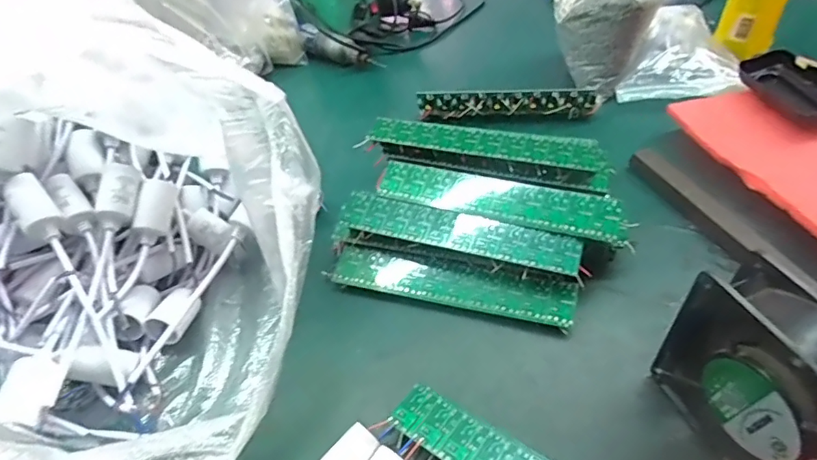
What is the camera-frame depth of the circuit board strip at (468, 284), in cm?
42.5
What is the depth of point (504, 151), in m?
0.448
